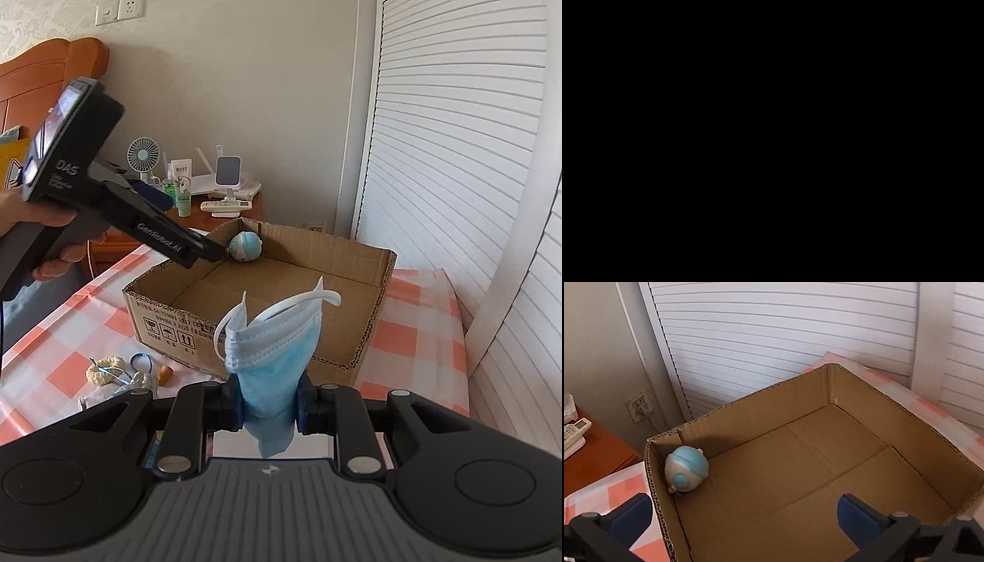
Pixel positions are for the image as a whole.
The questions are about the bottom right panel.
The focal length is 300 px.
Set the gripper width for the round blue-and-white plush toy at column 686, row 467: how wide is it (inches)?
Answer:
1.9in
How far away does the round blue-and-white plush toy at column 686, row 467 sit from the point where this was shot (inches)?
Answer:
11.8in
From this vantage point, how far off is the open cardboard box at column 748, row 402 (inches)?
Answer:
13.8in
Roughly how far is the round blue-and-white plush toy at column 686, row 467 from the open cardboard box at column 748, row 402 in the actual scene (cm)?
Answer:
10.7cm
